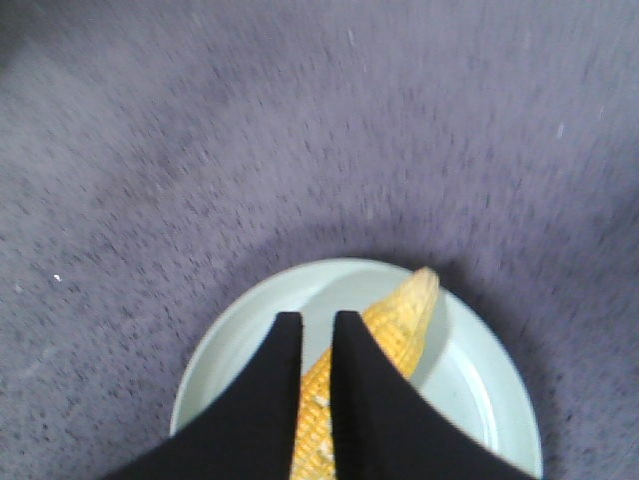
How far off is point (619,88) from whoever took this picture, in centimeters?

32

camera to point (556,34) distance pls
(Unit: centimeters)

34

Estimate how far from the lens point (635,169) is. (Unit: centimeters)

31

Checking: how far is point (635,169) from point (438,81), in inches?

5

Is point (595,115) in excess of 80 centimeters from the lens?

no

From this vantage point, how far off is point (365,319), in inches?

10

